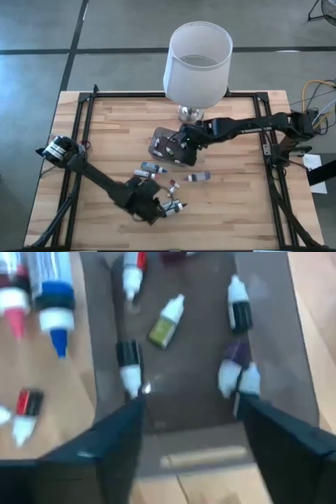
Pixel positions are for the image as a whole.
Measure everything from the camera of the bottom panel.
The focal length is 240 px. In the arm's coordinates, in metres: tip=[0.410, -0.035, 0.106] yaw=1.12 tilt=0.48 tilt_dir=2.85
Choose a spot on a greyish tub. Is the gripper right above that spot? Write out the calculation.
Greyish tub: at (296, 347)
Where the gripper would land: (198, 404)
Offset right in the picture ≈ 0.091 m
Offset up in the picture ≈ 0.052 m
Picture right, in the arm's axes = (cos(yaw), sin(yaw)) = (cos(1.12), sin(1.12)) = (0.436, 0.900)
Picture up, in the arm's axes = (-sin(yaw), cos(yaw)) = (-0.900, 0.436)
Move = offset right × picture right + offset up × picture up = 0.091 × (0.436, 0.900) + 0.052 × (-0.900, 0.436) = (-0.007, 0.105) m
New position = tip + move = (0.410, -0.035) + (-0.007, 0.105) = (0.403, 0.070) m
Distance to move = √((-0.007)² + 0.105²) = 0.105 m
Lined up (within 0.02 m)? 0.105 ≥ 0.02, so no
